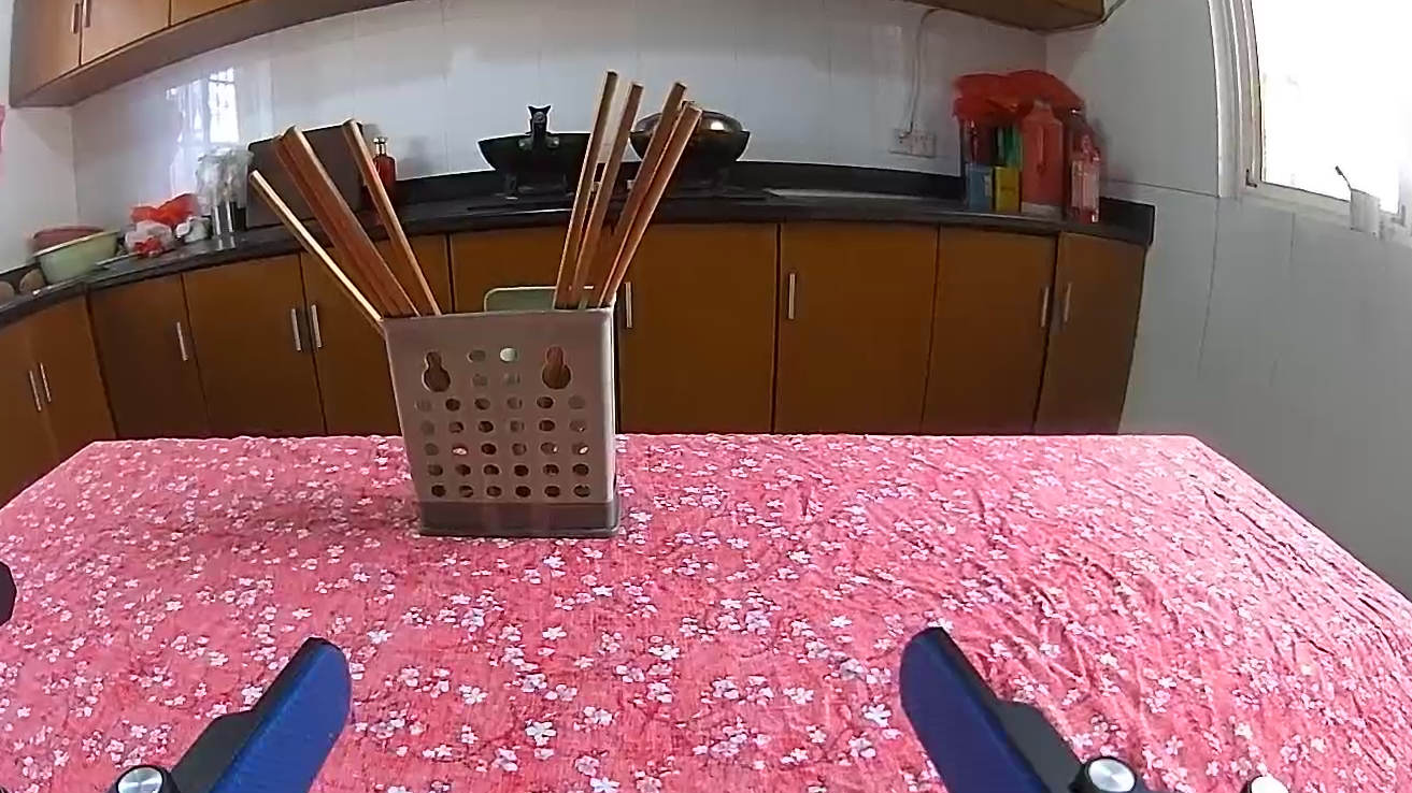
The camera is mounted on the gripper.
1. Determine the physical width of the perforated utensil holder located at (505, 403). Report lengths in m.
About 0.128 meters, judging by the image.
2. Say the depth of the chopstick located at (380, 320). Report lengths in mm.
It's roughly 354 millimeters from the lens.
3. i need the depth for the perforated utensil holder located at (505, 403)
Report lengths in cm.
Depth: 37.5 centimeters.
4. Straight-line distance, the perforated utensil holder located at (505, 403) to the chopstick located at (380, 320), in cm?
Estimated: 8.7 centimeters.
